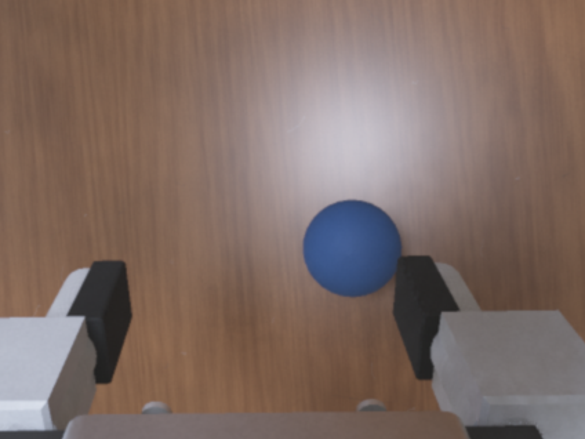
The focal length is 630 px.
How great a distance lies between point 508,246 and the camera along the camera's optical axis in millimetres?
288

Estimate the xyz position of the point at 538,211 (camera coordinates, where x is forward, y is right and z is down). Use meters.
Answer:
(0.285, 0.108, -0.003)

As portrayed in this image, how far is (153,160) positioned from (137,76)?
43 mm

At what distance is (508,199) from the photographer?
0.942 ft

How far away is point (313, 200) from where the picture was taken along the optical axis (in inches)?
11.81

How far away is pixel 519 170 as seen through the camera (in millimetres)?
286

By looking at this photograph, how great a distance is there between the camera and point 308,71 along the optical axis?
298mm

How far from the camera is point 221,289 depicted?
0.31 meters

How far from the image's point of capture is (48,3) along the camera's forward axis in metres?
0.32

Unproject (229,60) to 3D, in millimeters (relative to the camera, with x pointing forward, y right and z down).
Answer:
(304, -31, -77)

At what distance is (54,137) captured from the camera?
0.32 m
